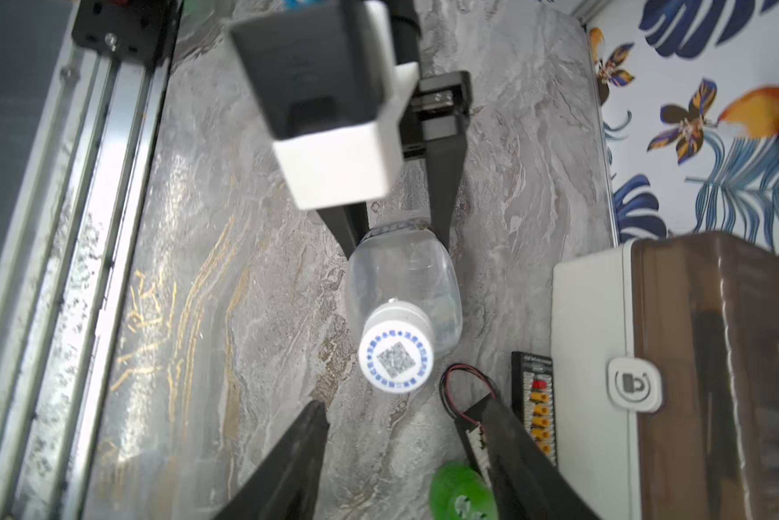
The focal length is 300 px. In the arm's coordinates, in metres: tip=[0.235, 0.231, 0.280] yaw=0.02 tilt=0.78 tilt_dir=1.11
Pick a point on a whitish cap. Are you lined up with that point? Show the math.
Whitish cap: pixel (395, 356)
Going straight down, the gripper lands at: (310, 344)
Error right in the picture ≈ 0.000 m
Error up in the picture ≈ 0.016 m (measured parallel to the ground, though from here the point appears below the landing spot)
Picture right, in the arm's axes = (cos(yaw), sin(yaw)) = (cos(0.02), sin(0.02)) = (1.000, 0.020)
Picture up, in the arm's axes = (-sin(yaw), cos(yaw)) = (-0.020, 1.000)
Move = error right × picture right + error up × picture up = 0.000 × (1.000, 0.020) + 0.016 × (-0.020, 1.000) = (0.000, 0.016) m
Target = tip + move = (0.235, 0.231) + (0.000, 0.016) = (0.235, 0.247) m
Distance to move = √(0.000² + 0.016²) = 0.016 m
Lined up (within 0.02 m)? 0.016 < 0.02, so yes
